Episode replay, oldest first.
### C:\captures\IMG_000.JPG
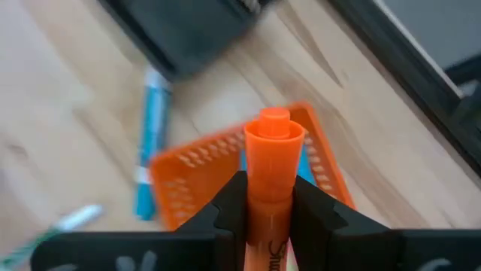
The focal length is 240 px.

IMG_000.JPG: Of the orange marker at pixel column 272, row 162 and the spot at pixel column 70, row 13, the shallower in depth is the orange marker at pixel column 272, row 162.
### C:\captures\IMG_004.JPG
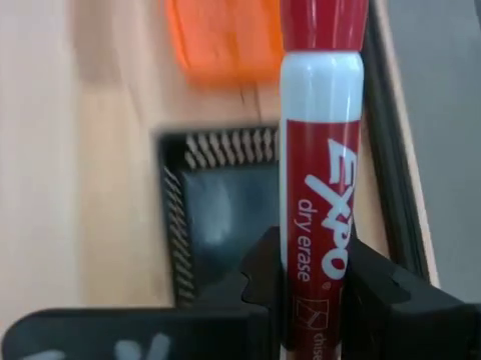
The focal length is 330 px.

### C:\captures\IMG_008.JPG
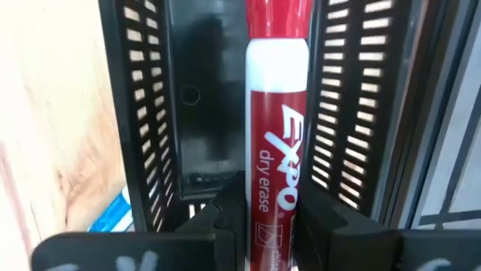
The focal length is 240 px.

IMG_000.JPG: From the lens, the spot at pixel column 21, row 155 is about 19.9 centimeters away.
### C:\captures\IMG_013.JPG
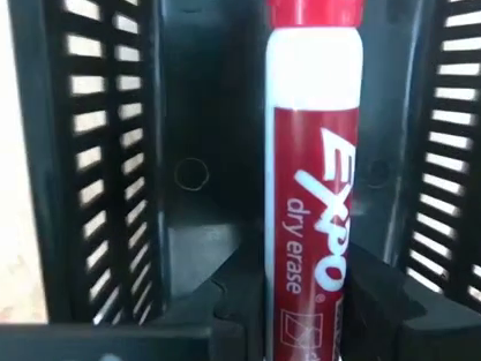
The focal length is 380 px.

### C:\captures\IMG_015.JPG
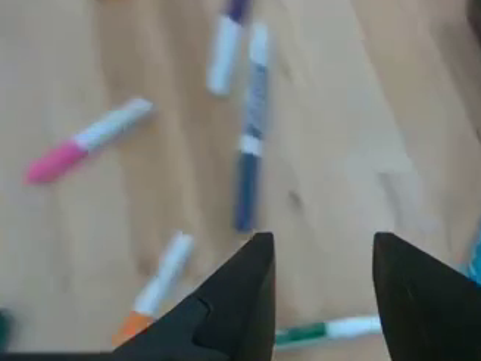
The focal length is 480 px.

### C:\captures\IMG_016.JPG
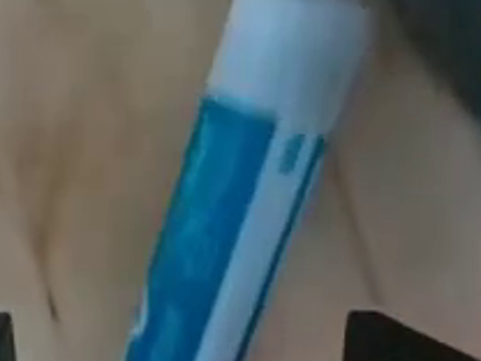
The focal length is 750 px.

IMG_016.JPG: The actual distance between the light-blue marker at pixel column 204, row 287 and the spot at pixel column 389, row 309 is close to 3.8 centimeters.
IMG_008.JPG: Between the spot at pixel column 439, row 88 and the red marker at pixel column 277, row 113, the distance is 15.2 centimeters.
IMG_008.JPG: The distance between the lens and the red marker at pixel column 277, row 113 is 6.3 centimeters.
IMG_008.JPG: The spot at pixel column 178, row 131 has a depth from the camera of 13.9 centimeters.
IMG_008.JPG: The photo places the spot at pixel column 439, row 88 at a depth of 15.6 centimeters.
